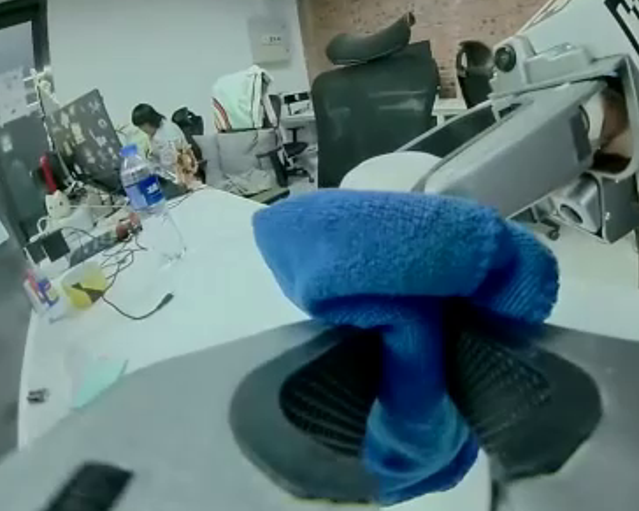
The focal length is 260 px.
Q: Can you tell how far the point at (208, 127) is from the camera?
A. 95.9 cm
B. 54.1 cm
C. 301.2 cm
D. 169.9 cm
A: C
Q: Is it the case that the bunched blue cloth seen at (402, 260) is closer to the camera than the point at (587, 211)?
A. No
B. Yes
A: B
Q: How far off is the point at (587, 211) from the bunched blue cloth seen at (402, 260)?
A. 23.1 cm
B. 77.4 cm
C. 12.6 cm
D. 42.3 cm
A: C
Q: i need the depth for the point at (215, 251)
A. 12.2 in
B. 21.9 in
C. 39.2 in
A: B
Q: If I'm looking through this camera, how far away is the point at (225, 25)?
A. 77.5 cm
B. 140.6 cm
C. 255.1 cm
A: C
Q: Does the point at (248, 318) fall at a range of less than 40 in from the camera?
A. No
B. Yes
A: B
